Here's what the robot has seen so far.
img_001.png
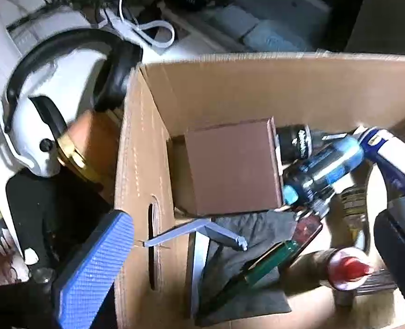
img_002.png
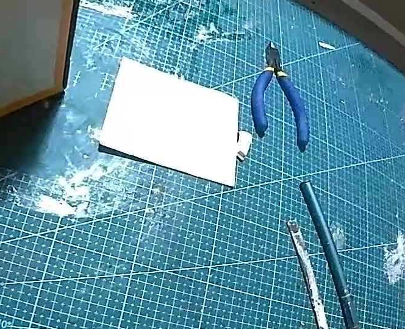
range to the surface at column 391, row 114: 15.9 inches
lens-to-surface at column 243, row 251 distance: 9.7 inches
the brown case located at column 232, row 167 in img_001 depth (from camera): 10.6 inches
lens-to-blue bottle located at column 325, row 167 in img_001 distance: 11.2 inches
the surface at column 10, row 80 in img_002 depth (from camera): 7.4 inches
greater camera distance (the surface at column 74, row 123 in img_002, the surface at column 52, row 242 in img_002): The surface at column 74, row 123 in img_002
